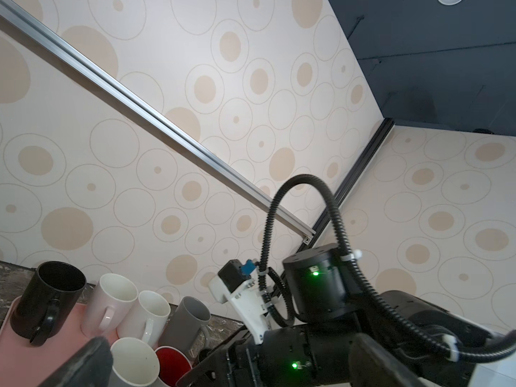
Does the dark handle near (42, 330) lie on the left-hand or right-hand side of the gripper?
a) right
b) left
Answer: b
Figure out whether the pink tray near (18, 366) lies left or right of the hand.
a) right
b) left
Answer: b
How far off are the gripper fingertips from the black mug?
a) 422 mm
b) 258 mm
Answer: a
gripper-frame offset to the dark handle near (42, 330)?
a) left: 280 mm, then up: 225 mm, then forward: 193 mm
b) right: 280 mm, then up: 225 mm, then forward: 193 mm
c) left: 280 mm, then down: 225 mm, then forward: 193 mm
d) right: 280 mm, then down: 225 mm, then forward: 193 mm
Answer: c
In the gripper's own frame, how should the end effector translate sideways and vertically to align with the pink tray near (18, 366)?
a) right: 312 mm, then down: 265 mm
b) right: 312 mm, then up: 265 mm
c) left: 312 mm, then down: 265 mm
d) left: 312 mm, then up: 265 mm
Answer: c
